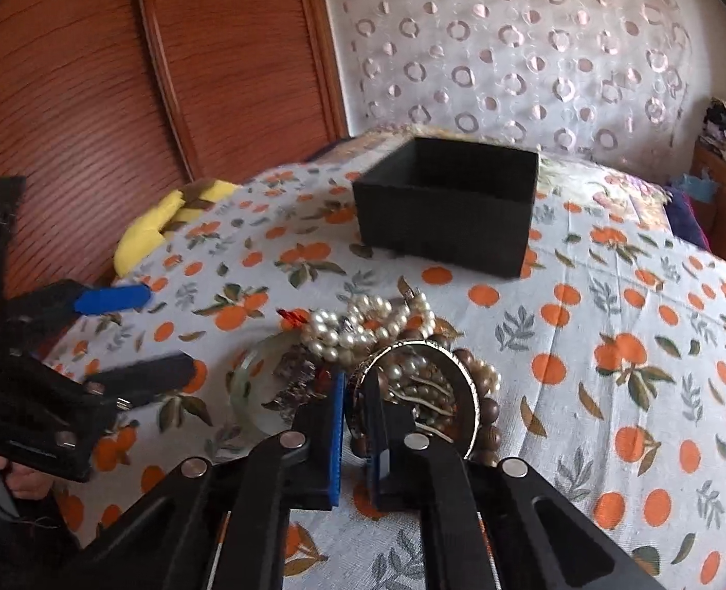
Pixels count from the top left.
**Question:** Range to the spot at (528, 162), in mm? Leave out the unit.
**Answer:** 239

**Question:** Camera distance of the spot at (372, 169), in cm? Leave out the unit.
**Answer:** 23.3

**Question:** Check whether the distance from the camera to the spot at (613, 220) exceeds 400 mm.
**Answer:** No.

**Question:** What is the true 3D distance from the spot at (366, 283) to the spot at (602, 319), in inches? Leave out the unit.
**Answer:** 6.5

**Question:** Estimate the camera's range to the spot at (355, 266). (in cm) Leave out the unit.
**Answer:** 23.6

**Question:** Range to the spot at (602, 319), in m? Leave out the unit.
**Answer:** 0.164

